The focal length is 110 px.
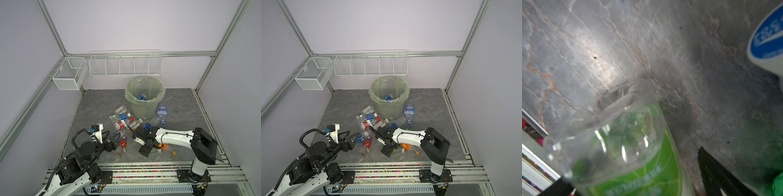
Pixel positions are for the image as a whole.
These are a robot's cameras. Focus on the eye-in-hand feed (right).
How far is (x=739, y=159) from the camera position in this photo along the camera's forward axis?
4.82 inches

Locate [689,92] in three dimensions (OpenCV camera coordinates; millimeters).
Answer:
(32, -5, 95)

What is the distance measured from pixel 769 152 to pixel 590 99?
7.19 inches

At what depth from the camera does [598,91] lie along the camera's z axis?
9.3cm

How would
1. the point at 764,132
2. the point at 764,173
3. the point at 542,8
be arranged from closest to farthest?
the point at 542,8, the point at 764,132, the point at 764,173

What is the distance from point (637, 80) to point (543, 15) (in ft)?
0.257

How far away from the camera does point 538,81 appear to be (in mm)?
89

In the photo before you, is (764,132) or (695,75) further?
(764,132)

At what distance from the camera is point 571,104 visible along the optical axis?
0.097 meters

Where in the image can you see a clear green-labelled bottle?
(624, 152)

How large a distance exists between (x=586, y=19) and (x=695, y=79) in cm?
9.1

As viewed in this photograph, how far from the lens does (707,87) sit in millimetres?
93

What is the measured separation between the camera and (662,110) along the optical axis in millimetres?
100

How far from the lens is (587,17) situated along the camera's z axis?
0.073m

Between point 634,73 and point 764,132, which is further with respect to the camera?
point 764,132

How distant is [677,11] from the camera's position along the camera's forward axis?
0.241 ft

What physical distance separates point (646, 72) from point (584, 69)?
0.051 metres

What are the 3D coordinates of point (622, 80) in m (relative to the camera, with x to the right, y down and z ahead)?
(-0.025, -0.013, 0.090)
